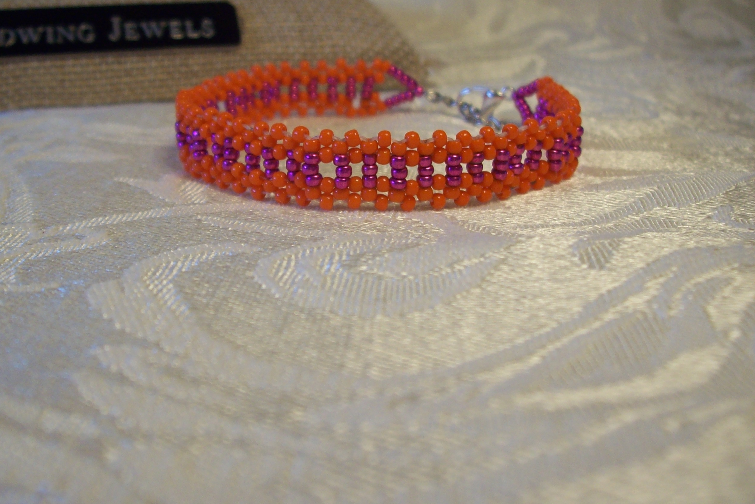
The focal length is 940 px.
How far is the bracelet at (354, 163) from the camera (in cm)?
14.8
